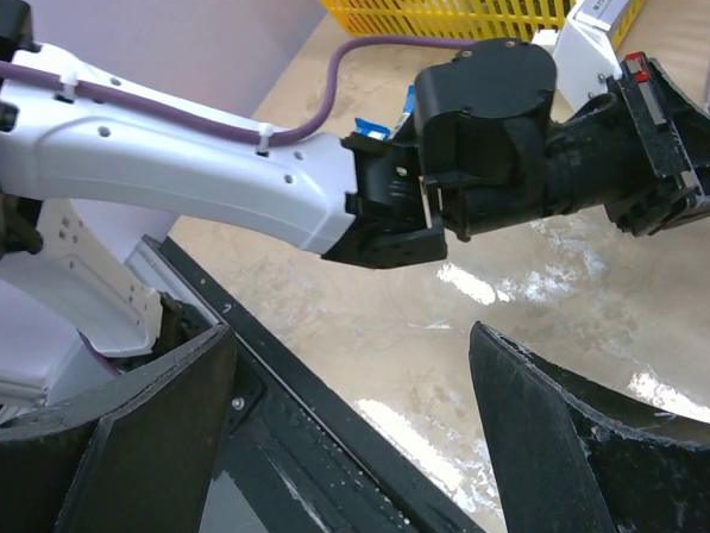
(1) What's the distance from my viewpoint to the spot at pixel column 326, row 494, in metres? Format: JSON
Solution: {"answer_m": 0.444}
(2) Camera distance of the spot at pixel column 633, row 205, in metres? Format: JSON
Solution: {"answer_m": 0.294}
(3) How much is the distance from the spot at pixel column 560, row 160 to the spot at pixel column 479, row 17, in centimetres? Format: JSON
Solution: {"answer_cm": 30.4}
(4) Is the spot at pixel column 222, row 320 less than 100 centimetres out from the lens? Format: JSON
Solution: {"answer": true}
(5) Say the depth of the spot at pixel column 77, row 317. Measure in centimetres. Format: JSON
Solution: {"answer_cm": 39.4}
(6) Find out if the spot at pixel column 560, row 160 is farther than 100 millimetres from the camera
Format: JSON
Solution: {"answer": true}
